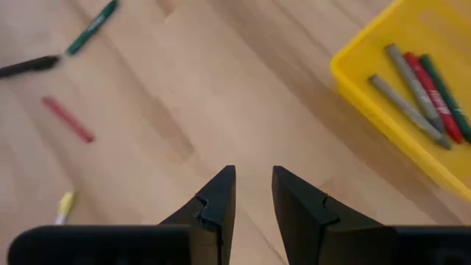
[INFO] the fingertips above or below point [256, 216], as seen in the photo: above
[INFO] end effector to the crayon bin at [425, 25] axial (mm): 131
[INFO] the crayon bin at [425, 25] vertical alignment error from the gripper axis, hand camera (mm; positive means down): -71
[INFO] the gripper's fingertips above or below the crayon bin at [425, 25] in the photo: below
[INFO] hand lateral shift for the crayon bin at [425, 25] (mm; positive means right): +156
